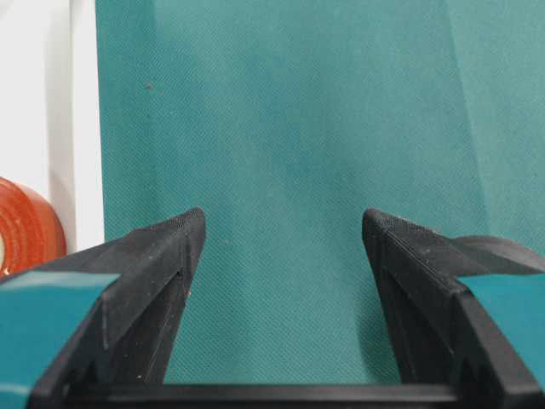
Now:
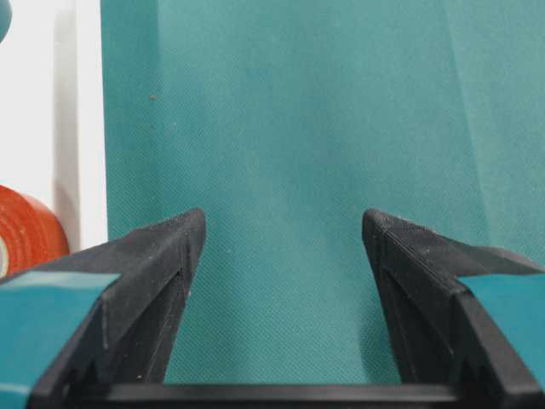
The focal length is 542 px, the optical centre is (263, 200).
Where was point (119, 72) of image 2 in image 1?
[115, 59]
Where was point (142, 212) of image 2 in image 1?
[139, 201]
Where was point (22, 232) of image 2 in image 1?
[17, 222]
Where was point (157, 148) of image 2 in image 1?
[154, 136]
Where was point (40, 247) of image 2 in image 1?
[35, 237]
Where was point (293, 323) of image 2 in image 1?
[291, 312]
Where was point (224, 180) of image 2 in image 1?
[221, 168]
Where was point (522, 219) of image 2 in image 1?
[522, 208]
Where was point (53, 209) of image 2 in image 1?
[47, 196]
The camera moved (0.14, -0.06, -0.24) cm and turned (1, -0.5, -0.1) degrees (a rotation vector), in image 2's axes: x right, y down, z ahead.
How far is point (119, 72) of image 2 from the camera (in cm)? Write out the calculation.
Same point in image 1: (115, 59)
Lens distortion: small
Corrected for the turn = (115, 59) rotated by (-1, 0.5, 0.1) degrees = (121, 69)
Shift in y = 69 - 72 = -3 px, too small to triangulate
Estimated depth ~ 26.8 cm
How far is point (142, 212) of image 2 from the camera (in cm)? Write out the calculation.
Same point in image 1: (139, 201)
Lens distortion: small
Corrected for the turn = (139, 201) rotated by (-1, 0.5, 0.1) degrees = (144, 210)
Shift in x = 144 - 142 = 2 px, too small to triangulate
Estimated depth ~ 25.2 cm
